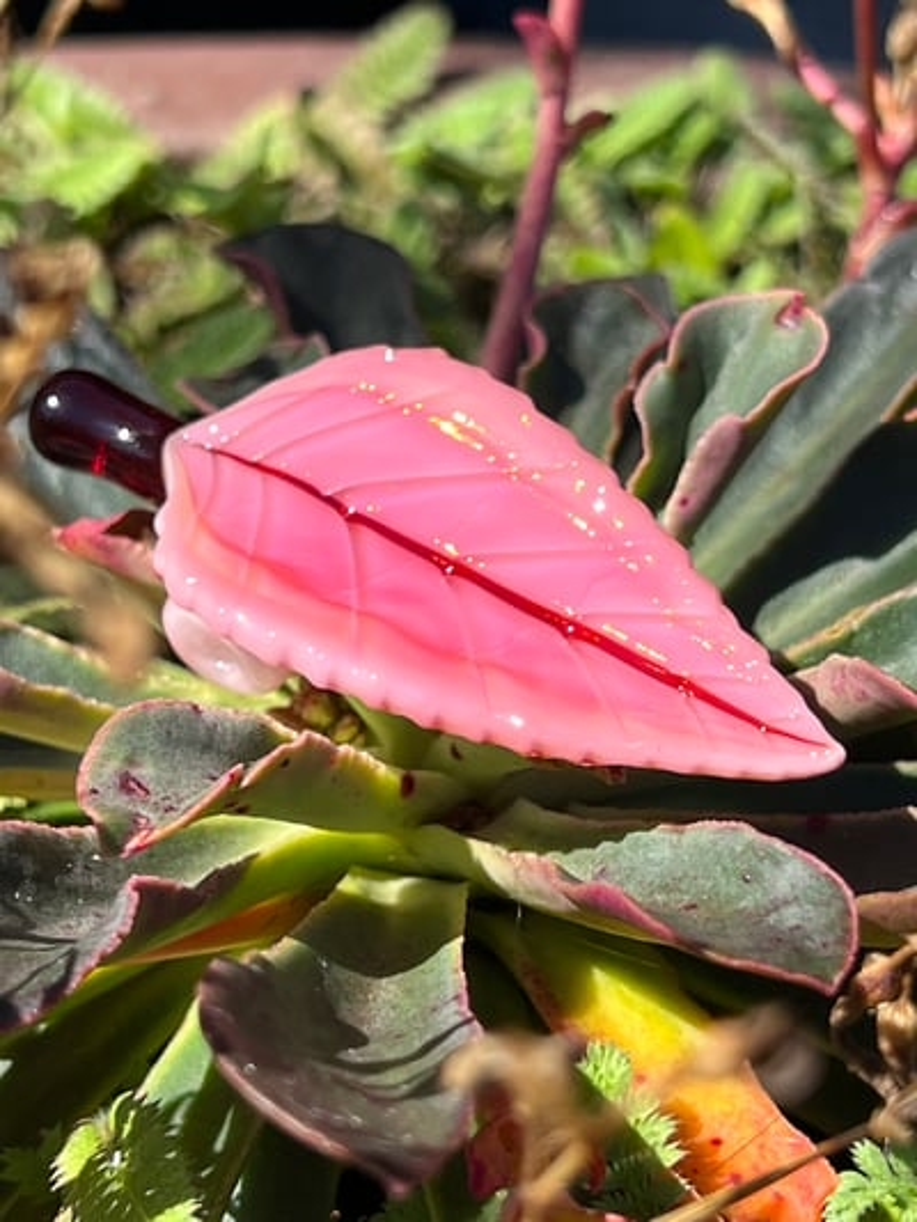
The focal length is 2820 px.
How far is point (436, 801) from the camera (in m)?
0.318
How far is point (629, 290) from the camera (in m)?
0.381
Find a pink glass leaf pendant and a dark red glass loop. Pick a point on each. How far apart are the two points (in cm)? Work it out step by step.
Pink glass leaf pendant: pixel (457, 574), depth ≈ 28.4 cm
Dark red glass loop: pixel (102, 429), depth ≈ 31.2 cm
Offset in the image plane ≈ 4.3 cm
Depth offset = 31.2 − 28.4 = 2.8 cm
Straight-line distance = √(offset in the image plane² + depth offset²) = √(4.3² + 2.8²) = 5.1 cm
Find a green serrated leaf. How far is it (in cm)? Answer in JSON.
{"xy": [127, 1168], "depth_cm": 27.6}
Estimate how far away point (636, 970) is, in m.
0.309
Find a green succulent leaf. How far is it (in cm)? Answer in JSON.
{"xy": [668, 886], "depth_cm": 29.2}
